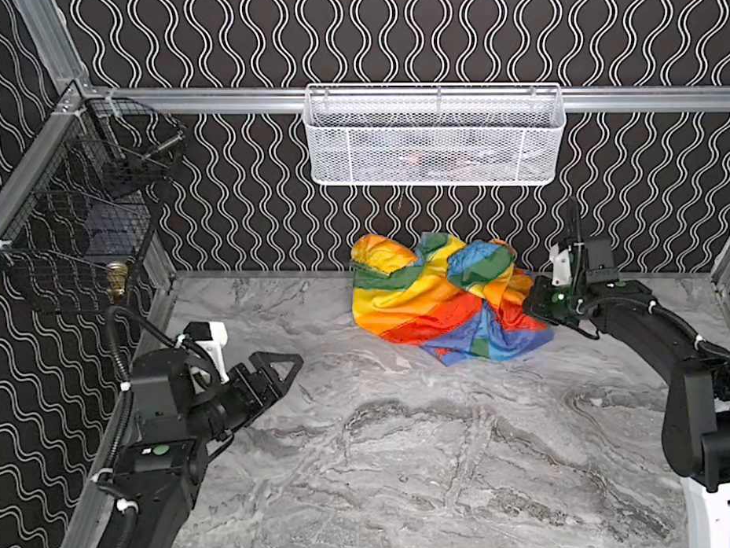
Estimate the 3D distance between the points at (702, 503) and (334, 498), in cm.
53.1
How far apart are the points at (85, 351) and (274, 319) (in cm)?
33.1
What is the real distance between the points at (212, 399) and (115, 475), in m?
0.151
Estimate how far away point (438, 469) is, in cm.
95.2
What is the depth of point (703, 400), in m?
0.608
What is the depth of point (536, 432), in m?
0.995
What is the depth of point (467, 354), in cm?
108.3
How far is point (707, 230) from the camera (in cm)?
117.6
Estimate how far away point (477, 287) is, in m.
1.098
